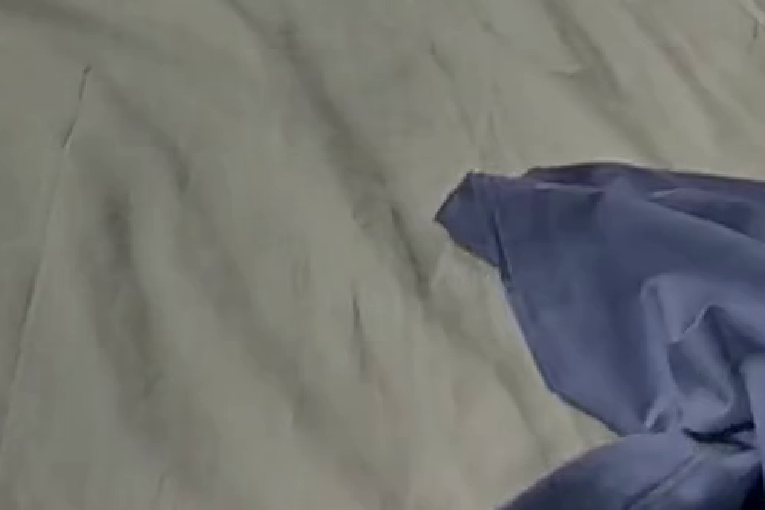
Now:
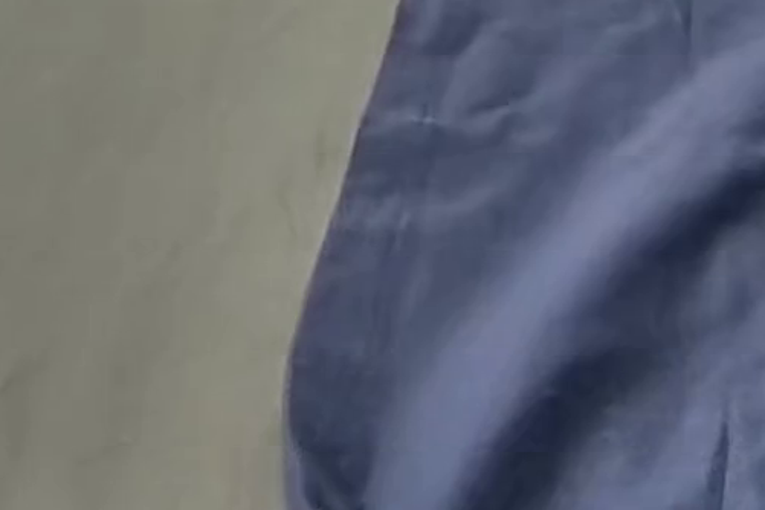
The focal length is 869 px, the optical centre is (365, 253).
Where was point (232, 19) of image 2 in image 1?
out of view
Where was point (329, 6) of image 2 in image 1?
out of view
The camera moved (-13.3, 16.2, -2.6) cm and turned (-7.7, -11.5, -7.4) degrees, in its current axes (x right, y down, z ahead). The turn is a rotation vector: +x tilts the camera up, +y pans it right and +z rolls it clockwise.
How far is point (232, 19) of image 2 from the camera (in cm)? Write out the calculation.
Match in image 1: out of view, so can't triangulate
Estimated depth ≈ 26.9 cm
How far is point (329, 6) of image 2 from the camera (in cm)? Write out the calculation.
Match in image 1: out of view, so can't triangulate
Estimated depth ≈ 27.2 cm
